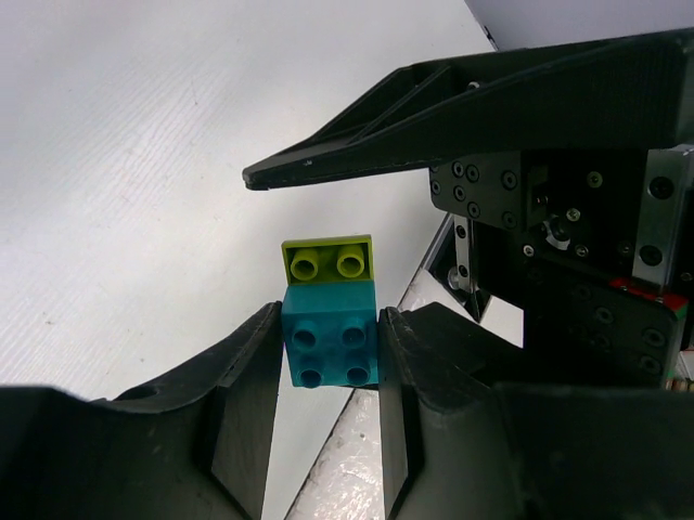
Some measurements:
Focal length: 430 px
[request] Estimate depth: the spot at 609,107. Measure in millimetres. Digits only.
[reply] 95
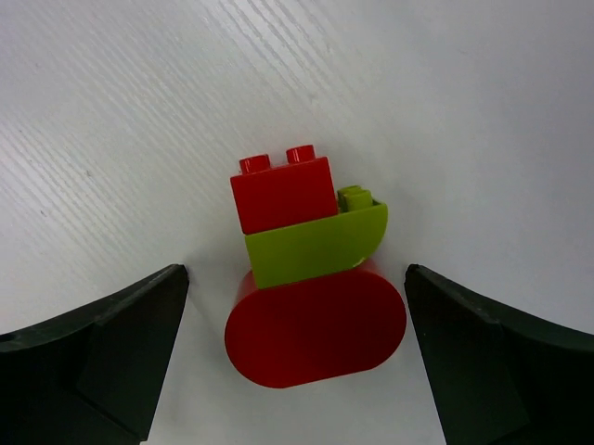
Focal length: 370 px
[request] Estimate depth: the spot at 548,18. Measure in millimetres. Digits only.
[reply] 134
